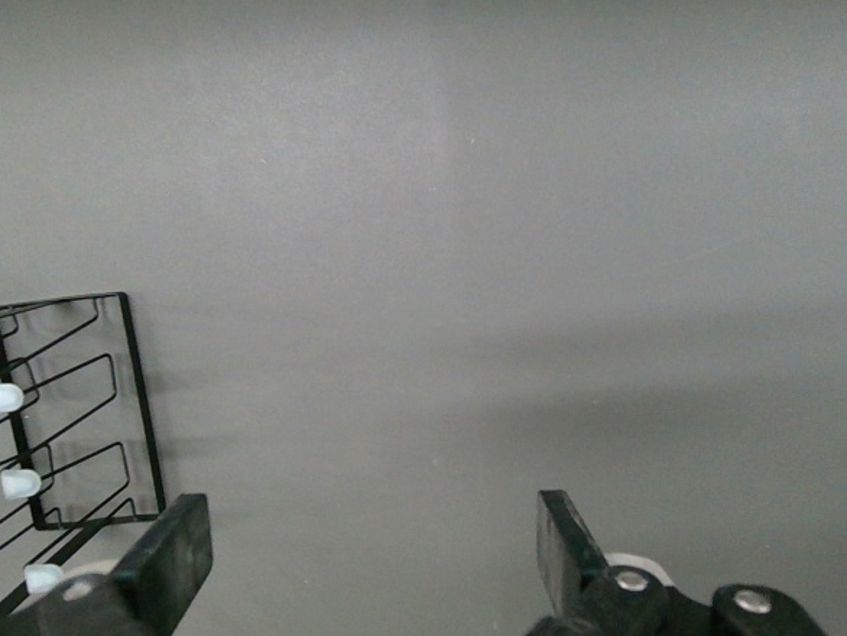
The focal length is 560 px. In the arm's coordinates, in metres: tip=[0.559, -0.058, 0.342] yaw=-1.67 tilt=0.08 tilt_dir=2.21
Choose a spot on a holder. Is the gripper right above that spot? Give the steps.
Holder: pixel (3, 398)
Spot straight below the gripper: (423, 330)
Error right in the picture ≈ -0.280 m
Error up in the picture ≈ -0.019 m
Picture right, in the arm's axes = (cos(yaw), sin(yaw)) = (cos(-1.67), sin(-1.67)) = (-0.099, -0.995)
Picture up, in the arm's axes = (-sin(yaw), cos(yaw)) = (0.995, -0.099)
Move = error right × picture right + error up × picture up = -0.280 × (-0.099, -0.995) + (-0.019) × (0.995, -0.099) = (0.009, 0.280) m
Target = tip + move = (0.559, -0.058) + (0.009, 0.280) = (0.568, 0.222) m
Length of the move = √(0.009² + 0.280²) = 0.280 m
Lined up (within 0.02 m)? 0.280 ≥ 0.02, so no
